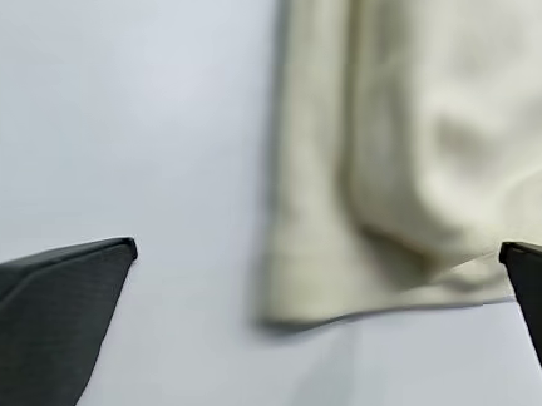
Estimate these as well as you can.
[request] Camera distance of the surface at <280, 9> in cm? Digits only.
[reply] 13.3
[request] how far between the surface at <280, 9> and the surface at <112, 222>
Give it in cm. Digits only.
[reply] 8.7
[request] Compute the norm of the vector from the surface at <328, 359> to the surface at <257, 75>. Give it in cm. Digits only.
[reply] 9.7
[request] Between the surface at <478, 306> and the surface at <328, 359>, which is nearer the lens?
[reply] surface at <328, 359>
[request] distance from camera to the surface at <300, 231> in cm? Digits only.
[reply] 12.1
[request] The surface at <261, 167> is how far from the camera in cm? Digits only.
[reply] 12.5
